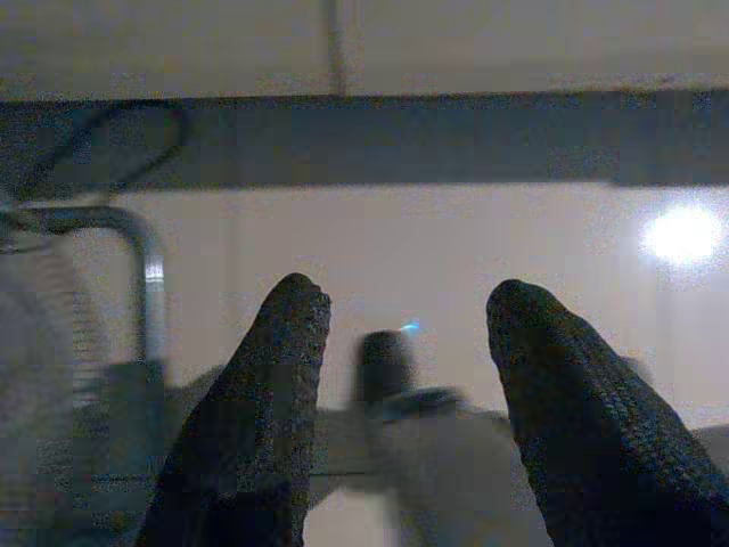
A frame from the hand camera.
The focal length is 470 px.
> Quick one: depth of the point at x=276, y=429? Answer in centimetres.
I'd estimate 6.5 centimetres.
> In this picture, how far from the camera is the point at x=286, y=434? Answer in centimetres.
Looks like 6.7 centimetres.
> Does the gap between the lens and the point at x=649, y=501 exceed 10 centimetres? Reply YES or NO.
NO
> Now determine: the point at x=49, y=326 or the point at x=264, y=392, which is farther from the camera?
The point at x=49, y=326 sits farther back.
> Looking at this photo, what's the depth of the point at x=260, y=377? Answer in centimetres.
Close to 6.8 centimetres.
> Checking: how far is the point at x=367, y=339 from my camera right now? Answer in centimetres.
60.4 centimetres from the camera.
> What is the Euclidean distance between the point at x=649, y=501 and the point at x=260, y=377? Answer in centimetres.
5.3 centimetres
